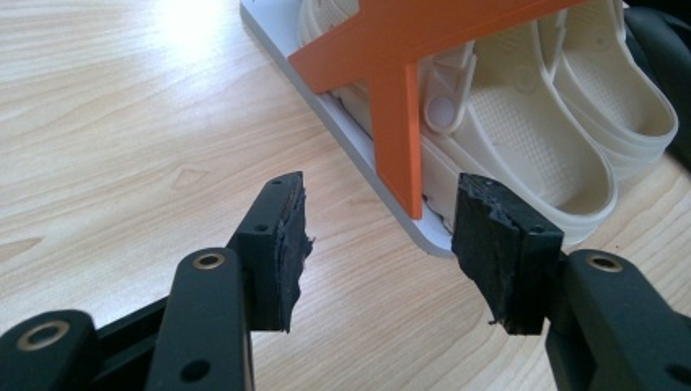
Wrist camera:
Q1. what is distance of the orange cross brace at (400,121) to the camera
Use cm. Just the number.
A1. 18.2

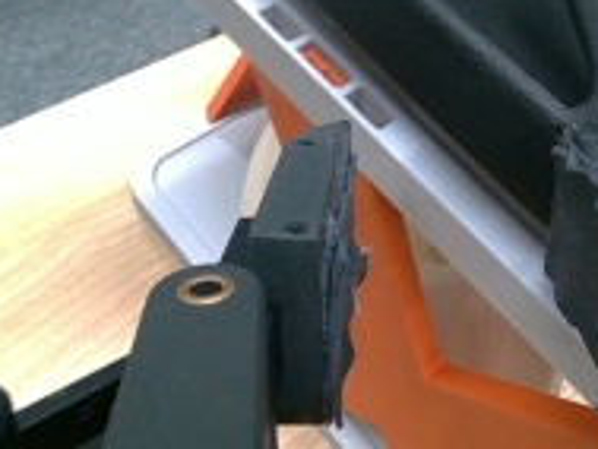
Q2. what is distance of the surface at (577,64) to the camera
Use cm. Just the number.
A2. 11.2

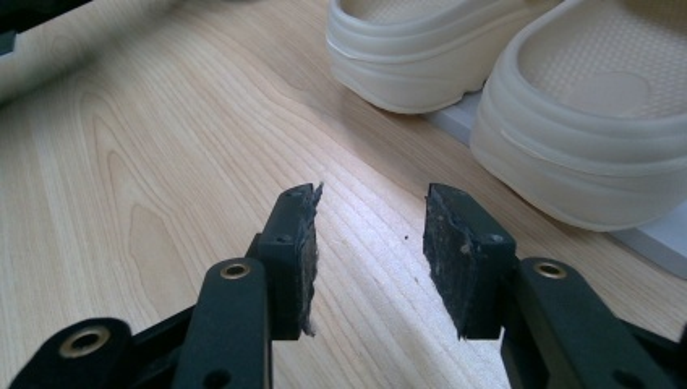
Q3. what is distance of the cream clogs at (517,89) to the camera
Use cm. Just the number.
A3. 12.5

